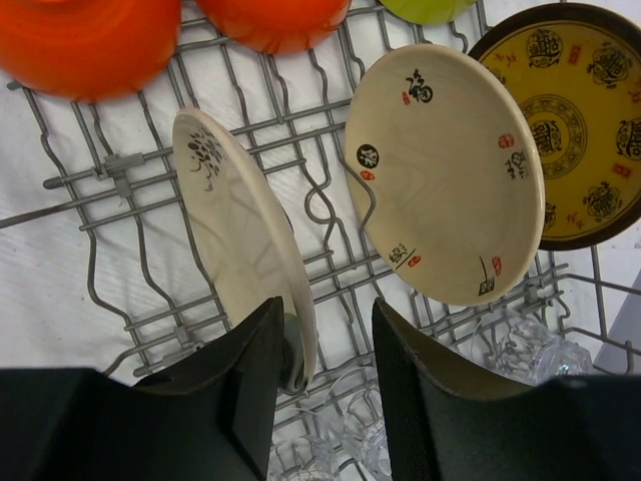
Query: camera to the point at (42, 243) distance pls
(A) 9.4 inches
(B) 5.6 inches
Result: (A)
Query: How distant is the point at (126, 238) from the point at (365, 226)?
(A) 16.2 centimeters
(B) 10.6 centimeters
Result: (A)
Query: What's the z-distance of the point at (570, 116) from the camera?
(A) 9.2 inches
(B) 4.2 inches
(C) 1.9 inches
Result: (A)
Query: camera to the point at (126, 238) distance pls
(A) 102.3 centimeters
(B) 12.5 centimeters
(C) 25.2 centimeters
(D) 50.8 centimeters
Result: (C)
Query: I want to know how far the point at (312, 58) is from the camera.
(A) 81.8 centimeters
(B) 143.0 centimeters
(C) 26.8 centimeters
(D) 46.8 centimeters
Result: (C)
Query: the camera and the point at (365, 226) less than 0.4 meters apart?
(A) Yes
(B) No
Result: (A)
